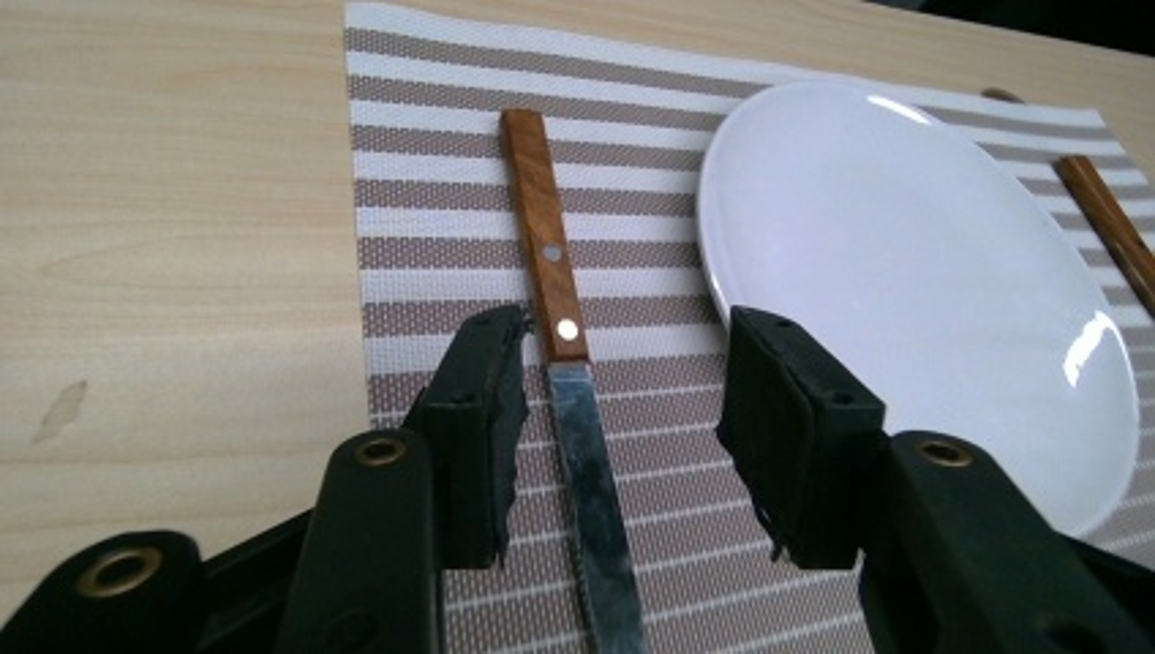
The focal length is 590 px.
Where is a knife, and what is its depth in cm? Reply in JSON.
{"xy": [611, 606], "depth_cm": 15.3}
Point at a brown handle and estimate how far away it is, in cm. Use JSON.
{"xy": [524, 126], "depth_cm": 20.9}
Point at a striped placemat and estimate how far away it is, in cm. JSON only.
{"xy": [636, 102], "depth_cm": 24.7}
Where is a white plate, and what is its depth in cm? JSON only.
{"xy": [875, 235], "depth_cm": 25.0}
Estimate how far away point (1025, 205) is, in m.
0.274
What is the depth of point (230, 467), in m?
0.144
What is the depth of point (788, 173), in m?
0.246
